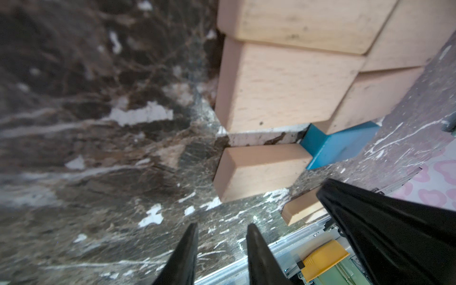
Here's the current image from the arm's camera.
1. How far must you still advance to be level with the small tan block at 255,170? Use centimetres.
approximately 0.8 cm
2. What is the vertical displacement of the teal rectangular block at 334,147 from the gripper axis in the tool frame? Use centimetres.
3.8 cm up
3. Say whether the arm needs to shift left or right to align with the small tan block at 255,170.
right
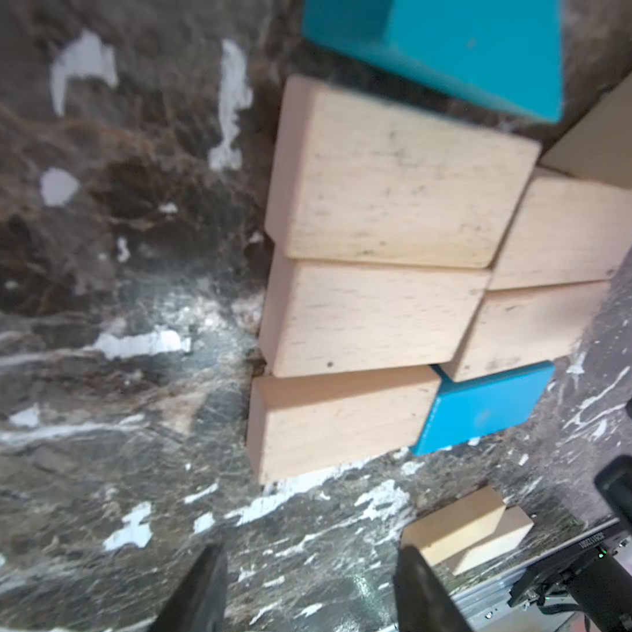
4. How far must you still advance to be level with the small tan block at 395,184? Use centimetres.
approximately 2.3 cm
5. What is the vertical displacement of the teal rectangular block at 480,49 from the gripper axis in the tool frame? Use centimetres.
9.8 cm up
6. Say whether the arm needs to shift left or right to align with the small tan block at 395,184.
right
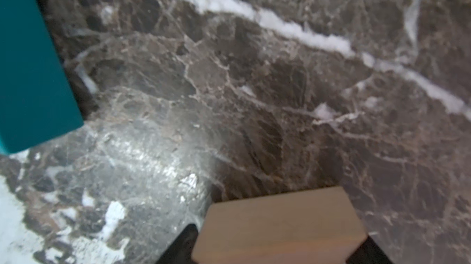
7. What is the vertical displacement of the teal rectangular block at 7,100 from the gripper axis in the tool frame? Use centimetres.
5.7 cm up
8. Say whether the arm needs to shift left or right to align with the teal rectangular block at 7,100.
left
